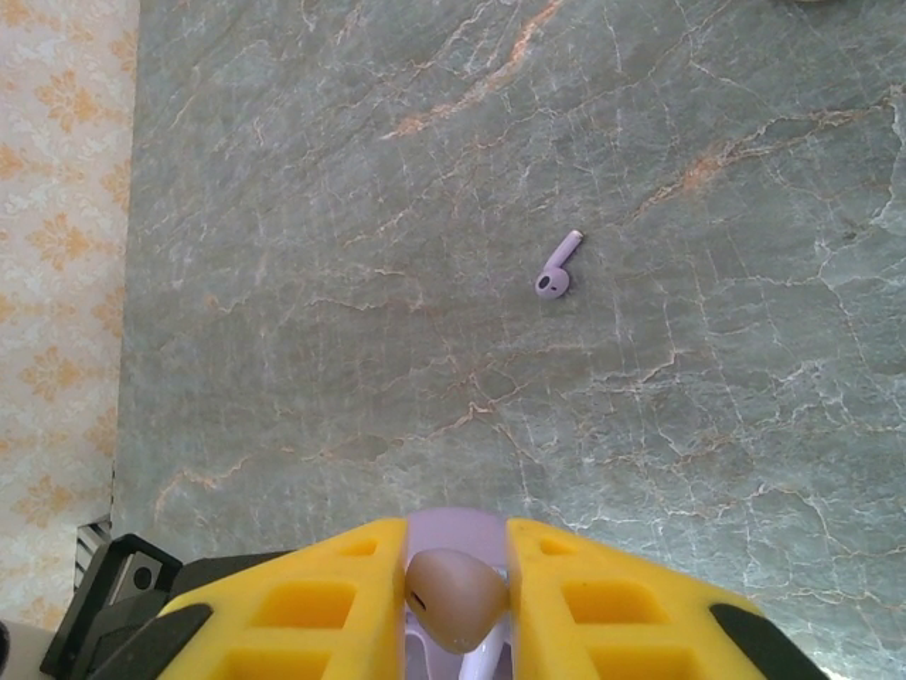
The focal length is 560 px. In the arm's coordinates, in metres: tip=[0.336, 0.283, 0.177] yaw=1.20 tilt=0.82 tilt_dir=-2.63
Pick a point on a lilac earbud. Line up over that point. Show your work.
Lilac earbud: at (453, 601)
Spot straight below the gripper: (716, 434)
Offset right in the picture ≈ 0.000 m
Offset up in the picture ≈ -0.009 m
Picture right, in the arm's axes = (cos(yaw), sin(yaw)) = (cos(1.20), sin(1.20)) = (0.362, 0.932)
Picture up, in the arm's axes = (-sin(yaw), cos(yaw)) = (-0.932, 0.362)
Move = offset right × picture right + offset up × picture up = 0.000 × (0.362, 0.932) + (-0.009) × (-0.932, 0.362) = (0.008, -0.003) m
Target = tip + move = (0.336, 0.283) + (0.008, -0.003) = (0.344, 0.280) m
Length of the move = √(0.008² + (-0.003)²) = 0.009 m
Lined up before the move (within 0.02 m)? 0.009 < 0.02, so yes
